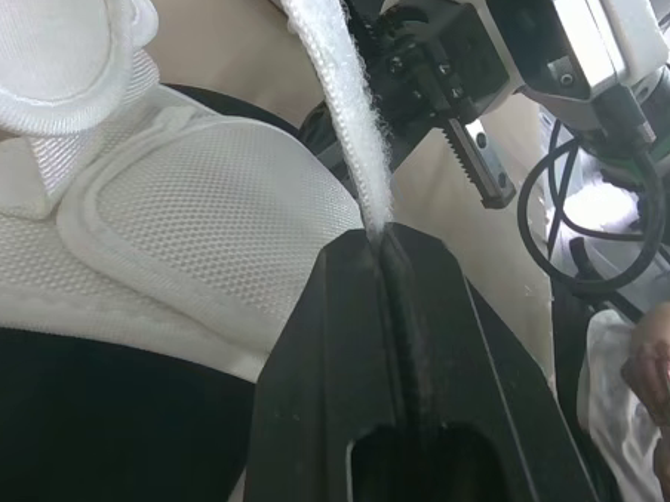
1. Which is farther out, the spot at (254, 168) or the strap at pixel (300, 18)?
the spot at (254, 168)
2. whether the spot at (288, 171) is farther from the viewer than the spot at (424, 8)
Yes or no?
no
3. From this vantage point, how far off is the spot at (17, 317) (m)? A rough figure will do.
0.10 metres
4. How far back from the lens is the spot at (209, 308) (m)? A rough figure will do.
0.10 metres
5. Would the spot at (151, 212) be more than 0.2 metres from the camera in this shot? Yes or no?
no
